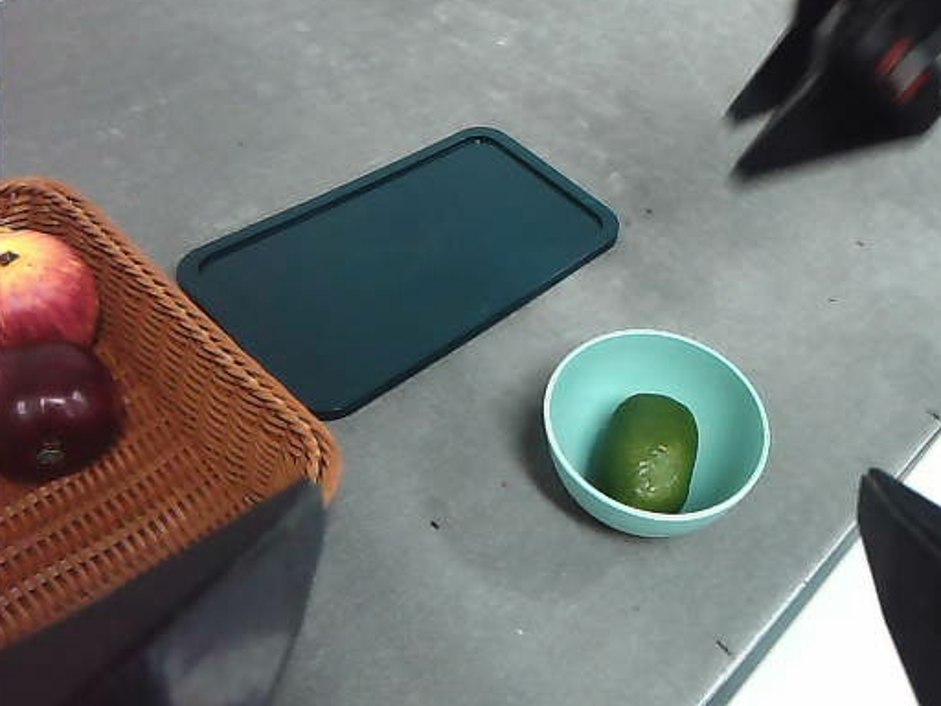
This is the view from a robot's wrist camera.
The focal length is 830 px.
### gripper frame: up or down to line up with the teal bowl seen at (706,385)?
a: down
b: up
a

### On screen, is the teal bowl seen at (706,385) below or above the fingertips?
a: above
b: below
a

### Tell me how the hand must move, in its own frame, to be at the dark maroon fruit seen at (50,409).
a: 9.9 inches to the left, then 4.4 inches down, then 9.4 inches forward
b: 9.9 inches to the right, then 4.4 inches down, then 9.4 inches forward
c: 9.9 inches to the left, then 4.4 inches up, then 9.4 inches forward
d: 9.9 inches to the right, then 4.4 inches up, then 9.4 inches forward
a

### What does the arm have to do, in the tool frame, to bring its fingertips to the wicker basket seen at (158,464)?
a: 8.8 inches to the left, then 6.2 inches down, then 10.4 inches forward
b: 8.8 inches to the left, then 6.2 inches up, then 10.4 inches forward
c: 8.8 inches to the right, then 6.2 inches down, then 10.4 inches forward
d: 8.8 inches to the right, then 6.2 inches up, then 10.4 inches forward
a

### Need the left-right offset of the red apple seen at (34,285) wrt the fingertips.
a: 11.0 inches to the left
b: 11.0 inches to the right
a

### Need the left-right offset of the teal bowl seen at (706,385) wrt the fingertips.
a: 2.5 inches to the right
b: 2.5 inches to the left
a

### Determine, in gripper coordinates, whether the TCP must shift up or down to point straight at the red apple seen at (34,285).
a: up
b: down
b

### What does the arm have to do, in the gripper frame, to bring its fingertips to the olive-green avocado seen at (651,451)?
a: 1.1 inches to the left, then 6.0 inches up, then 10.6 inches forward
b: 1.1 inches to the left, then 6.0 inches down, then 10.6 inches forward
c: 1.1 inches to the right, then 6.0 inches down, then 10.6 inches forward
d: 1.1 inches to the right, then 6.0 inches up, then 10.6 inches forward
c

